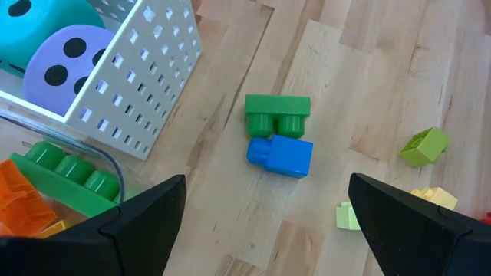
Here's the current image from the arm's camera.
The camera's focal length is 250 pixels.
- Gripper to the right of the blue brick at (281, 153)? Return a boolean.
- False
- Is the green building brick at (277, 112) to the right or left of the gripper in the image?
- Right.
